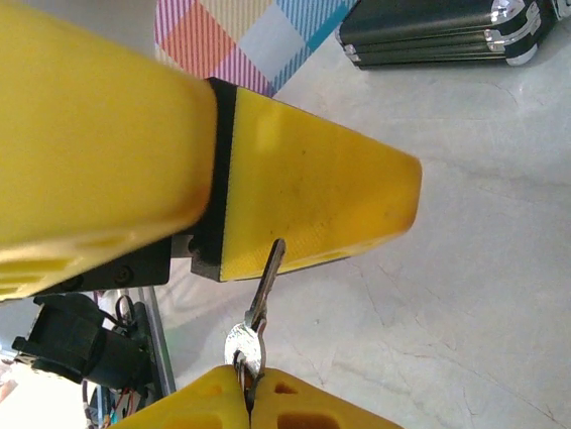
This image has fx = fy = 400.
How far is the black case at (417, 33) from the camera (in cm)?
38.1
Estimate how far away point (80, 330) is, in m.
0.423
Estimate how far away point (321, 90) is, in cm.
53.5
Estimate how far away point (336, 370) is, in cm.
31.4
